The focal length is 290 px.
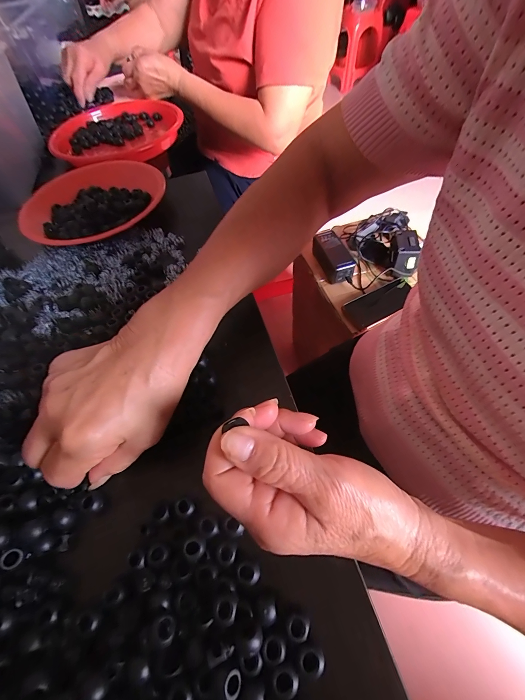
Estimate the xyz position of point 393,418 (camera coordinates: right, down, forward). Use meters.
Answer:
(0.134, 0.070, 0.300)

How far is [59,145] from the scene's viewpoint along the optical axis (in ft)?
1.809

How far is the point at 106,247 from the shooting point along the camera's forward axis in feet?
1.228

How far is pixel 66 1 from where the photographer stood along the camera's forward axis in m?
1.141

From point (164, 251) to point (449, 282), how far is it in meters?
0.305

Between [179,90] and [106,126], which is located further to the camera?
[179,90]

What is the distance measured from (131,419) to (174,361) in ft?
0.148

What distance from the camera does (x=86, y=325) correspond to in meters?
0.303

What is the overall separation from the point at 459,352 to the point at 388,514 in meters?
0.146

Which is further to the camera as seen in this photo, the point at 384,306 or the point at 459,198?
the point at 384,306

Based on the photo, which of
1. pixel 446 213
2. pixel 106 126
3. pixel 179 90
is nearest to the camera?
pixel 446 213

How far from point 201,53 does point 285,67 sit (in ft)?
0.958

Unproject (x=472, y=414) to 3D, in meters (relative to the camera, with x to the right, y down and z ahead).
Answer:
(0.172, 0.053, 0.240)

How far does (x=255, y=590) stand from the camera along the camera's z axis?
17.9cm

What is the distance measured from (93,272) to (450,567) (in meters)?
0.410

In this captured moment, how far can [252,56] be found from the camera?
61.5cm

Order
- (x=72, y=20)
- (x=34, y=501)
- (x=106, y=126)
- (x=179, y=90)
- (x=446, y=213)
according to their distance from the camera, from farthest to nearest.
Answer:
(x=72, y=20) > (x=179, y=90) > (x=106, y=126) > (x=446, y=213) > (x=34, y=501)

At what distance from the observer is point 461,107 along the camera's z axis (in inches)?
7.75

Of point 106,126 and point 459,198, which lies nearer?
point 459,198

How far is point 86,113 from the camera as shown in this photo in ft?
1.963

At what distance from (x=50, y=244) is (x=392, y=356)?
43.0cm

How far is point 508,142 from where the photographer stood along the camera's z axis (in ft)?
0.610

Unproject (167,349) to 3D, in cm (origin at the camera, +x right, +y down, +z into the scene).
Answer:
(-6.4, 0.0, 19.7)
